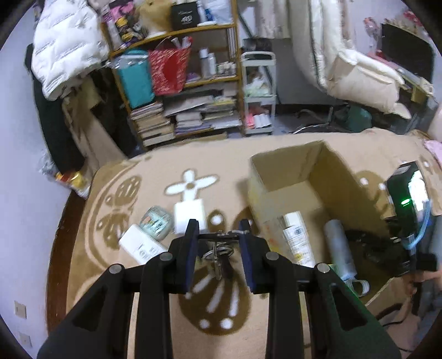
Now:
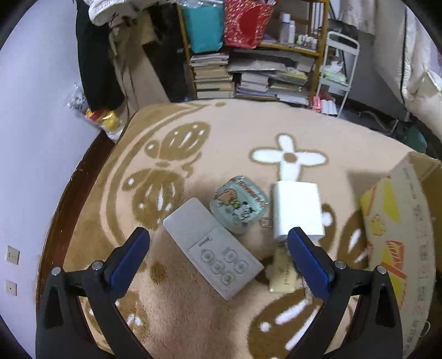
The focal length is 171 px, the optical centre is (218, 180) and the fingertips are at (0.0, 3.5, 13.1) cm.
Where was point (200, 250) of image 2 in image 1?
[138, 252]
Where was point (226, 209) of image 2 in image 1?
[147, 226]
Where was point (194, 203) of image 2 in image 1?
[133, 227]
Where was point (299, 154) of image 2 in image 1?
[197, 181]
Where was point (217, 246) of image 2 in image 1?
[146, 248]
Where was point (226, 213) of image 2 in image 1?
[147, 228]
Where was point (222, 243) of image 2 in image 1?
[148, 245]
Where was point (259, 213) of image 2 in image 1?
[165, 225]
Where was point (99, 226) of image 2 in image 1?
[86, 256]
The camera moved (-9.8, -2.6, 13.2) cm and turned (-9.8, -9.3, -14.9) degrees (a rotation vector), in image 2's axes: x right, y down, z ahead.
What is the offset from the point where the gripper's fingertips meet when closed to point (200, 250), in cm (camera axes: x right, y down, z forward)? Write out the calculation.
Same point in image 1: (138, 252)
Lens distortion: too large to triangulate
Estimated depth: about 15.8 cm
Right of the camera: about -1.9 cm
Down from the camera: about 6.9 cm
Offset = (right, down, depth) - fingertips = (-1.9, 6.9, 15.8) - (0.0, 3.5, 13.1) = (-1.9, 3.4, 2.7) cm
Between the fingers? no
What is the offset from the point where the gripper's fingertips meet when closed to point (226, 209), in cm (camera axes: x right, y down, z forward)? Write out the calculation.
Same point in image 1: (147, 226)
Lens distortion: too large to triangulate
Estimated depth: about 17.0 cm
Right of the camera = (x - centre x) * depth / focal length = (226 - 218) * 17.0 / 171 = 0.8 cm
Down from the camera = (y - centre y) * depth / focal length = (209 - 180) * 17.0 / 171 = 2.9 cm
Offset = (right, down, depth) - fingertips = (0.8, 2.9, 17.0) - (0.0, 3.5, 13.1) = (0.8, -0.6, 3.9) cm
Between the fingers? no
